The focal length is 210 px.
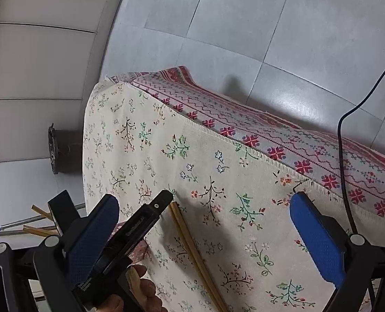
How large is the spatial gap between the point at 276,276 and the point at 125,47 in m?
1.051

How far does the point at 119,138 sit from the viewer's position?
375mm

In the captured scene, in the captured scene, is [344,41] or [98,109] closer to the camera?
[344,41]

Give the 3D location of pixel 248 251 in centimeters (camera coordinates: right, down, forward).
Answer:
(6.0, 10.9, 21.5)

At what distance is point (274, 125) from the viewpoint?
0.766 feet

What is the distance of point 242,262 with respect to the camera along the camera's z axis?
22.3 centimetres

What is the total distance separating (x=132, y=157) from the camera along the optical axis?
1.215 feet

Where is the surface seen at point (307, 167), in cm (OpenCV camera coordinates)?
(10.1, 1.2, 16.9)

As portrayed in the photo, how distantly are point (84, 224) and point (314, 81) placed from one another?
0.448 metres

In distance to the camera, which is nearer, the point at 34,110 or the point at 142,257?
the point at 142,257

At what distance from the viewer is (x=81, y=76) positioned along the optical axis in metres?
1.062

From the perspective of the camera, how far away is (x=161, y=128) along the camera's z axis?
0.952 feet

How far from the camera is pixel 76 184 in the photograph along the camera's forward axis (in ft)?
3.635

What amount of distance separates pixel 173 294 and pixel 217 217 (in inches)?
9.03

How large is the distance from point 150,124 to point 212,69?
0.327 meters

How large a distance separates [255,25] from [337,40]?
8.20 inches

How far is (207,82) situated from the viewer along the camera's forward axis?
0.572m

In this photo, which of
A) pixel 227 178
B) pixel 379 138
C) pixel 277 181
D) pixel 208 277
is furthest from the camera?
pixel 379 138

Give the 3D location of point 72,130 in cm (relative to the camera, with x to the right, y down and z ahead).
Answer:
(-69.4, -13.1, 108.3)

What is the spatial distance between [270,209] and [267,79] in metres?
0.354

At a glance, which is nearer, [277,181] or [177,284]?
[277,181]

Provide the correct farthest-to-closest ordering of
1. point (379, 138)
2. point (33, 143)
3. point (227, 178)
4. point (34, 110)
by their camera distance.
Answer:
point (33, 143) → point (34, 110) → point (379, 138) → point (227, 178)

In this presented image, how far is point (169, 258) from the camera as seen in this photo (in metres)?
0.326
